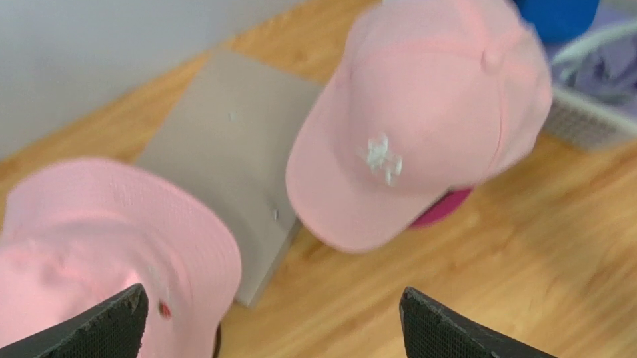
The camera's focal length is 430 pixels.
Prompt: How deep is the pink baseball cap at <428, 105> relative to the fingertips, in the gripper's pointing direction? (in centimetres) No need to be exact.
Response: I'd say 20 cm.

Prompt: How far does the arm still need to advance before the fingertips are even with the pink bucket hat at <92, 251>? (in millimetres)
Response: Close to 98 mm.

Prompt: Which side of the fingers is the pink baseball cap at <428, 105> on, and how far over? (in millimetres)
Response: About 112 mm right, I think.

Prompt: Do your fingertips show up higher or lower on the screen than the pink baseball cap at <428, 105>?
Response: The fingertips are lower in the frame.

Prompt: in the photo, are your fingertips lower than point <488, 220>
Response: Yes.

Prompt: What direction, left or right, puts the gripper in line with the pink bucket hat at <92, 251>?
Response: I'd say left.

